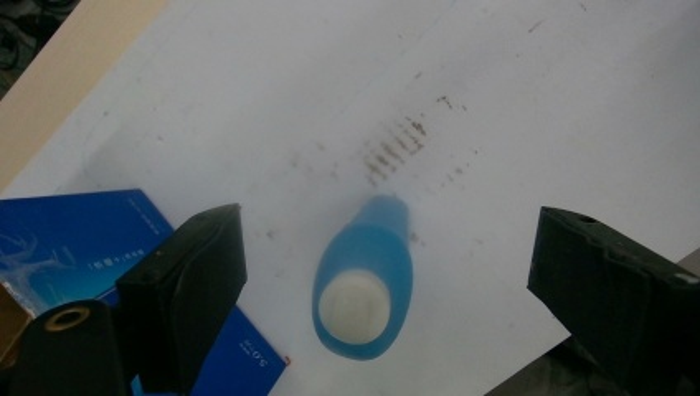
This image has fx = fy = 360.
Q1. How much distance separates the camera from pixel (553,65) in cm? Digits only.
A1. 31.1

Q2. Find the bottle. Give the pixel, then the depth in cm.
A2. (364,286), 16.7 centimeters

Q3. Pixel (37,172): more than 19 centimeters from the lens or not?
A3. yes

